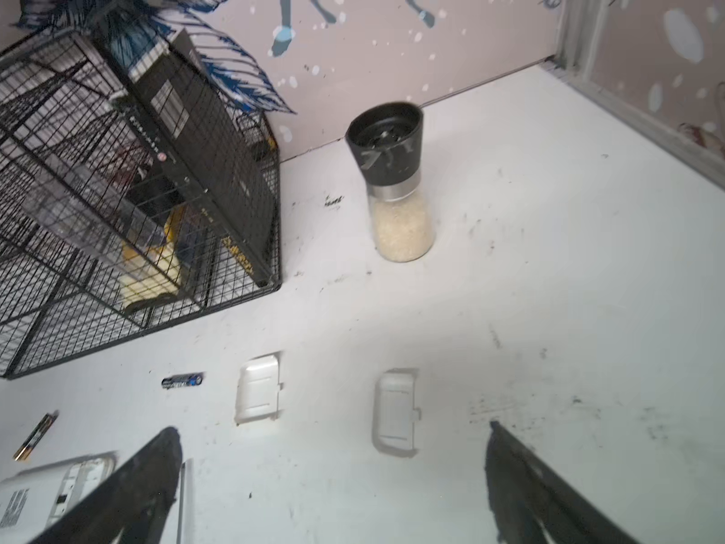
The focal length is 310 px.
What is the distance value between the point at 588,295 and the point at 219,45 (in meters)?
0.53

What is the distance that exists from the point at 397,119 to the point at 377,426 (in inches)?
9.14

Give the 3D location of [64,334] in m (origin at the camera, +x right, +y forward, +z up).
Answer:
(-0.415, 0.386, -0.082)

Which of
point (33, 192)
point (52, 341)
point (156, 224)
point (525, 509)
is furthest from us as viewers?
point (52, 341)

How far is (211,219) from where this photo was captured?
26.5 cm

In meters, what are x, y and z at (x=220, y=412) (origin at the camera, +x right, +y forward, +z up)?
(-0.133, 0.273, -0.122)

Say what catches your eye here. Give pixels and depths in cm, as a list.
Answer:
- white battery cover (257, 388): 27.8 cm

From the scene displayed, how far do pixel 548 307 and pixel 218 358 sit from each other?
309mm

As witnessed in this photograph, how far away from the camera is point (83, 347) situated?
0.36 m

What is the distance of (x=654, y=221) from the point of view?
0.932ft

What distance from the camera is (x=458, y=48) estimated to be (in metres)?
0.47

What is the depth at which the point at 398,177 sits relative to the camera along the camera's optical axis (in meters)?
0.25

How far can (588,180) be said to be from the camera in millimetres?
326

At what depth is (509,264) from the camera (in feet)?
0.96

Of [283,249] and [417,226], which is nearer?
[417,226]

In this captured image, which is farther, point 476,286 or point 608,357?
point 476,286

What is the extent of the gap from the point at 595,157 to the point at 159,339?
1.700ft

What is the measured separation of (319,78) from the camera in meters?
0.47
